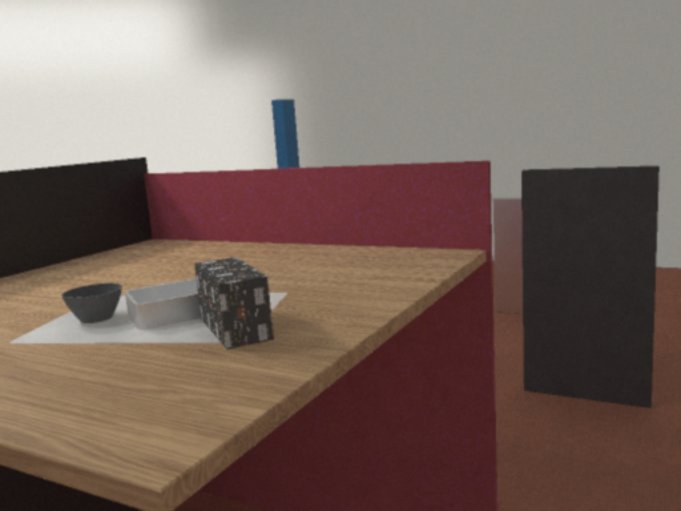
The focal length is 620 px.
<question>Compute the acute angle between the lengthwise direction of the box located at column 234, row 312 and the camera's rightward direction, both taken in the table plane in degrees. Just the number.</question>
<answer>66</answer>
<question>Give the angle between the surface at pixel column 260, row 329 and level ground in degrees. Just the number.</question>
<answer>90</answer>
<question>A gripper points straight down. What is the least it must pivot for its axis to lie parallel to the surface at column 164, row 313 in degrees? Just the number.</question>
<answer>0</answer>
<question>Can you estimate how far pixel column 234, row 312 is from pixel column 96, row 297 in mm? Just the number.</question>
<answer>329</answer>
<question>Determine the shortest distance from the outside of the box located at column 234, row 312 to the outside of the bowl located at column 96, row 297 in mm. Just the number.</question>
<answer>165</answer>
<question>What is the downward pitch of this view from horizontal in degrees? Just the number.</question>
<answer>12</answer>
